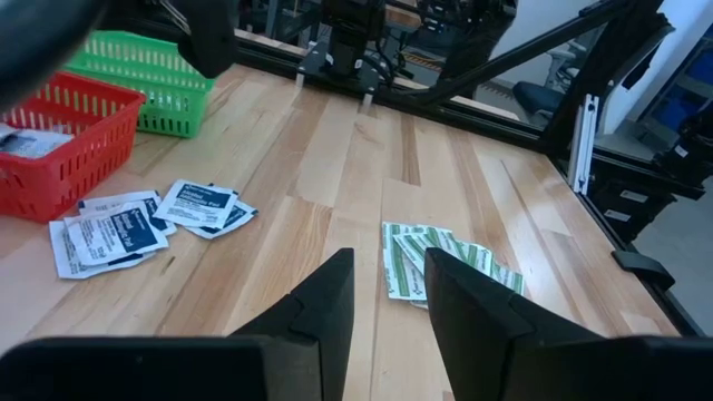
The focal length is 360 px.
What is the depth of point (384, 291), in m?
0.259
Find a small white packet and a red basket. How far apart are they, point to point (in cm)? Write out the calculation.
Small white packet: pixel (196, 205), depth ≈ 27.6 cm
Red basket: pixel (80, 104), depth ≈ 28.3 cm
Offset in the image plane ≈ 12.5 cm
Depth offset = 28.3 - 27.6 = 0.7 cm
Straight-line distance = √(offset in the image plane² + depth offset²) = √(12.5² + 0.7²) = 12.5 cm
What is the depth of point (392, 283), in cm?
26.4
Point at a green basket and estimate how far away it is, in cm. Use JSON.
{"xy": [123, 59], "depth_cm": 38.2}
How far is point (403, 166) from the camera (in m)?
0.421
